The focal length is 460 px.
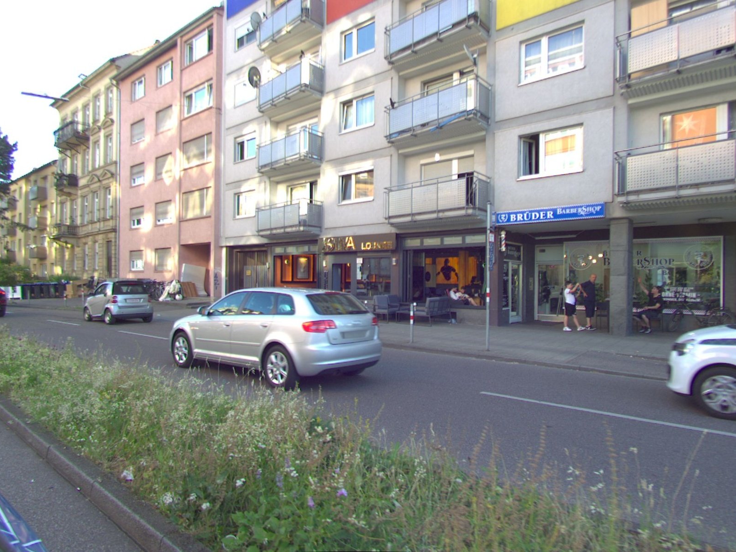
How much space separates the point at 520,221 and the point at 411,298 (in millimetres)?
4835

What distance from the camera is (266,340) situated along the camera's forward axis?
6.45 metres

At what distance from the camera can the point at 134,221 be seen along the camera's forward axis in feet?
104

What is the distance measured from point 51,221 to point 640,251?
4727 cm

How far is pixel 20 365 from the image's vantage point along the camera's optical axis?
232 inches

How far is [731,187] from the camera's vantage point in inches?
397

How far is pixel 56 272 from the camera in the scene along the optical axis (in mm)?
41180

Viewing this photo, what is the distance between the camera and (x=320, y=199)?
1933 cm

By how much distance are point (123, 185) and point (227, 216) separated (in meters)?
13.8

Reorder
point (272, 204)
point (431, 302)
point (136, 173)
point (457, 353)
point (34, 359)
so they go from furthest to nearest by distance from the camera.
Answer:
point (136, 173) → point (272, 204) → point (431, 302) → point (457, 353) → point (34, 359)

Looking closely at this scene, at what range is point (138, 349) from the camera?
33.2 ft

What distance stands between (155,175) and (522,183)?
24.3m

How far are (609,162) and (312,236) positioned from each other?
11488mm

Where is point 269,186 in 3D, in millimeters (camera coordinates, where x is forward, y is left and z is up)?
(21639, 4667, 4102)

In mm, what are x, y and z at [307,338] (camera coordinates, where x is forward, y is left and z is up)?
(6001, 802, -801)

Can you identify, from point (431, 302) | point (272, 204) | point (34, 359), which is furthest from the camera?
point (272, 204)

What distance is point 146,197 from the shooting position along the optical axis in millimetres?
29999

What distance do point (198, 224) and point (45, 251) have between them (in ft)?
90.5

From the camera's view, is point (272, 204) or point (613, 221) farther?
point (272, 204)

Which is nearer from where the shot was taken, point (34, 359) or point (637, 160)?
point (34, 359)

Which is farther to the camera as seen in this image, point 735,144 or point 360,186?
point 360,186

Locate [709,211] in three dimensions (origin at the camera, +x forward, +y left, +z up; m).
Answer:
(11.39, -8.33, 1.53)

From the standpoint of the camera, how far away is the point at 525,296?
16345 mm
